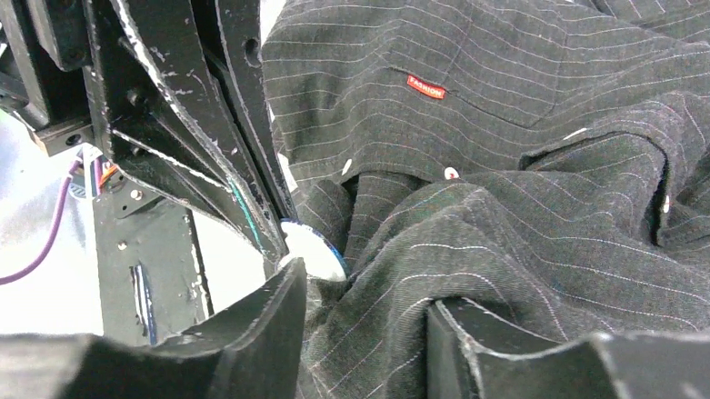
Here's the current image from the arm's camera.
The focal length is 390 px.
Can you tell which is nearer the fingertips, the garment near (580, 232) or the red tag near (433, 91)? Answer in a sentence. Of the red tag near (433, 91) and the garment near (580, 232), the fingertips are closer to the garment.
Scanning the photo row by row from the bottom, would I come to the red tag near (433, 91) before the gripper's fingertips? No.
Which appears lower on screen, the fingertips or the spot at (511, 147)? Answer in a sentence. In the shot, the fingertips appear lower than the spot at (511, 147).
